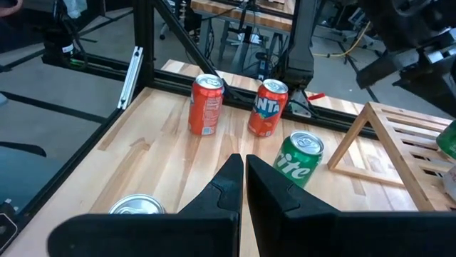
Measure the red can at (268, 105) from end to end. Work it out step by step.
True size: about 12.9 cm
Opposite edges: (259, 136), (277, 80)
Apparent size = sqrt((277 - 259)^2 + (136 - 80)^2) = 59 px
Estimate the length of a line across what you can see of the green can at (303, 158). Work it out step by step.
True size: about 6.0 cm
Opposite edges: (282, 144), (316, 166)
Apparent size = sqrt((316 - 282)^2 + (166 - 144)^2) = 40 px
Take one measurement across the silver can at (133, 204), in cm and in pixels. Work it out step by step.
True size: about 4.4 cm
Opposite edges: (115, 204), (160, 204)
Apparent size = 160 - 115 = 45 px
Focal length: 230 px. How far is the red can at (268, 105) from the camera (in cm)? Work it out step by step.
Depth = focal length * true size / apparent size = 230 * 12.9 / 59 = 50.3 cm
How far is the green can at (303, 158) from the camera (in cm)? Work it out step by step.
Depth = focal length * true size / apparent size = 230 * 6.0 / 40 = 34.5 cm
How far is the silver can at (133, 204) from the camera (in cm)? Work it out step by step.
Depth = focal length * true size / apparent size = 230 * 4.4 / 45 = 22.5 cm
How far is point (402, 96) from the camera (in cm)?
291.7
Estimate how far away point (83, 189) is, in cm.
36.4
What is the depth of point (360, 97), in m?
2.703
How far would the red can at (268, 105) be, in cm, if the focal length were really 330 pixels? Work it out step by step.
Depth = focal length * true size / apparent size = 330 * 12.9 / 59 = 72.2 cm
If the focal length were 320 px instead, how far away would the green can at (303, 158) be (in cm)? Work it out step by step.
Depth = focal length * true size / apparent size = 320 * 6.0 / 40 = 48.0 cm
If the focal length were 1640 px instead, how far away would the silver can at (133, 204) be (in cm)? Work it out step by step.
Depth = focal length * true size / apparent size = 1640 * 4.4 / 45 = 160.4 cm
